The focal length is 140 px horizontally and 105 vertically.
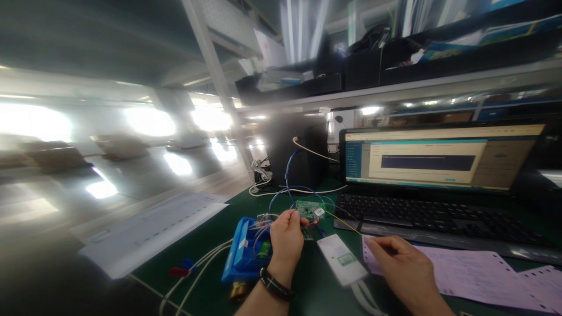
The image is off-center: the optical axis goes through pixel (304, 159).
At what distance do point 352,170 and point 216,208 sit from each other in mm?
560

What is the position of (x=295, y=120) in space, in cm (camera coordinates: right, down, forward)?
(-3.0, -17.3, 46.5)

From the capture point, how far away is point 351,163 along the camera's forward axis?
49.1cm

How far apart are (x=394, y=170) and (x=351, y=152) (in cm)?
15.3

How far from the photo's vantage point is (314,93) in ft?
1.30

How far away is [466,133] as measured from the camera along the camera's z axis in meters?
0.34

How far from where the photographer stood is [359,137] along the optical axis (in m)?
0.44

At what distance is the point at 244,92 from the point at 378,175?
22.65 inches

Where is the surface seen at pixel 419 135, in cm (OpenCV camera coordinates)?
(31.8, -8.8, 38.5)

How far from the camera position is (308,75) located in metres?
0.37

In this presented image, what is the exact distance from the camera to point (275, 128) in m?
0.50

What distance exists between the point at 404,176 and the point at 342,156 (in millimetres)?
210

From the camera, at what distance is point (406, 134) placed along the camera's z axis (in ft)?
1.30

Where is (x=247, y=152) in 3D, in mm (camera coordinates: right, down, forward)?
(-242, -36, 596)

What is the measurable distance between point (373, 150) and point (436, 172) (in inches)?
7.65

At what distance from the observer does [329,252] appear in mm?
306

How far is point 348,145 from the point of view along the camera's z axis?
469 millimetres

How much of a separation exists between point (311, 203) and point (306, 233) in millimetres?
91
